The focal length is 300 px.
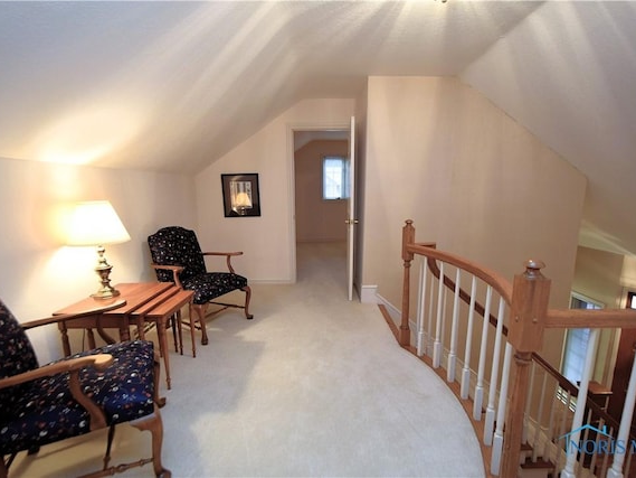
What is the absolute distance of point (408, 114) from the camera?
3160 millimetres

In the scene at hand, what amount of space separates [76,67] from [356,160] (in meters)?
2.92

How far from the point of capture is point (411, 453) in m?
1.45

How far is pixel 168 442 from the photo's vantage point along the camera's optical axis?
5.08 ft

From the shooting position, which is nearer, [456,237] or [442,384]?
[442,384]

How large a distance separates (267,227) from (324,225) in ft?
10.5

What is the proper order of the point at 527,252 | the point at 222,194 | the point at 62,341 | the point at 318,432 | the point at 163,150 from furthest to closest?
the point at 222,194, the point at 527,252, the point at 163,150, the point at 62,341, the point at 318,432

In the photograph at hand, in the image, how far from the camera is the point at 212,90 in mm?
2197

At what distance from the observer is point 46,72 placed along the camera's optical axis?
50.8 inches

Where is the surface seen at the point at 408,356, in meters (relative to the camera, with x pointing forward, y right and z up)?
(2.27, 0.70, -0.90)

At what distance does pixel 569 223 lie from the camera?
9.81ft

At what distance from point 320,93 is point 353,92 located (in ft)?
1.32

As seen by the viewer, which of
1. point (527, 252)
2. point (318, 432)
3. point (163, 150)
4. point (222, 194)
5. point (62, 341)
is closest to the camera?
point (318, 432)

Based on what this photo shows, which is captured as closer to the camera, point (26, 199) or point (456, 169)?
point (26, 199)

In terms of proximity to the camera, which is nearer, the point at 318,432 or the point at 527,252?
the point at 318,432

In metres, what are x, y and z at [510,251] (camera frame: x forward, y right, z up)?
(3.21, 2.11, -0.13)

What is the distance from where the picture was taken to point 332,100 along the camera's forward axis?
3820 millimetres

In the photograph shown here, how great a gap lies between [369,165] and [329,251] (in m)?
3.11

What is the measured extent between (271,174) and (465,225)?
2.46 m

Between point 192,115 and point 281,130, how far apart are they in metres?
1.61

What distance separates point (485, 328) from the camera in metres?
1.48

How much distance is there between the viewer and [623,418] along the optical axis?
1055 mm

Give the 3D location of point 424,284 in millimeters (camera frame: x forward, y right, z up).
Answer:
(2113, 761, -327)
